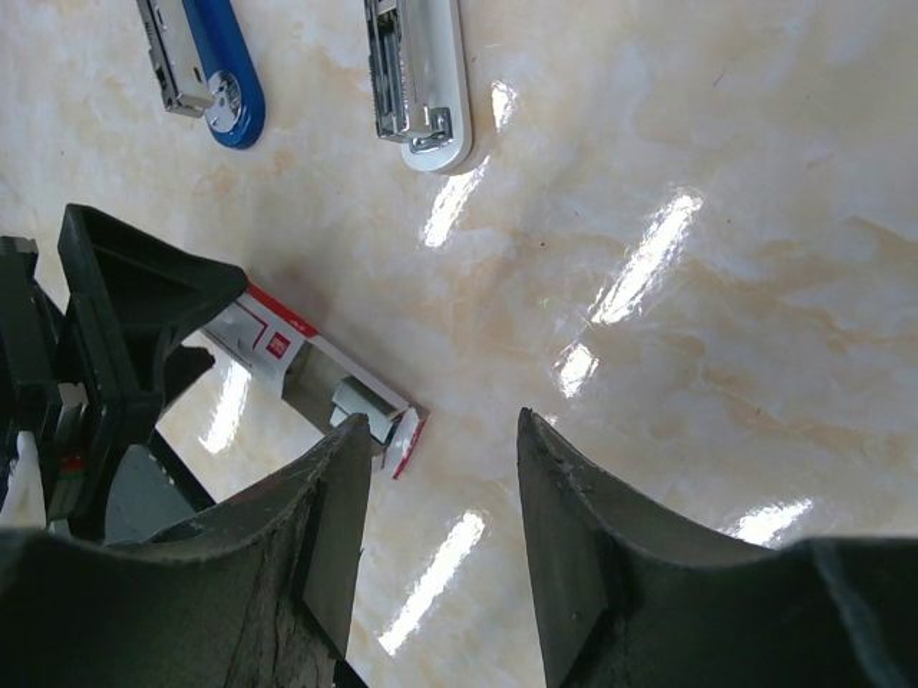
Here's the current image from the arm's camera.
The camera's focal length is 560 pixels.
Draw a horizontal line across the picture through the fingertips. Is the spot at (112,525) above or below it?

Below.

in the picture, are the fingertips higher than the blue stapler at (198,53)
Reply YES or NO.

NO.

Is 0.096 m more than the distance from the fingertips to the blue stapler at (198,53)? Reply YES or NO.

NO.

